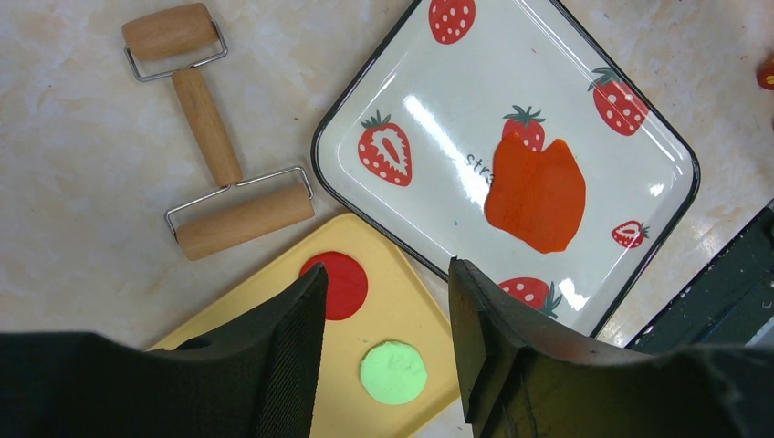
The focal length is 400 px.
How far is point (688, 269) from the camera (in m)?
0.452
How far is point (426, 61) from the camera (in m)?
0.348
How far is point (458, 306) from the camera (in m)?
0.128
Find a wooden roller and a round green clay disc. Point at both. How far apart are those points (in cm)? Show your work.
Wooden roller: at (277, 210), depth ~ 31.5 cm
Round green clay disc: at (393, 371), depth ~ 38.0 cm
Gap in the image plane ~ 18.0 cm
Depth gap = 38.0 - 31.5 = 6.5 cm
Distance = sqrt(gap in the image plane**2 + depth gap**2) = sqrt(18.0**2 + 6.5**2) = 19.1 cm
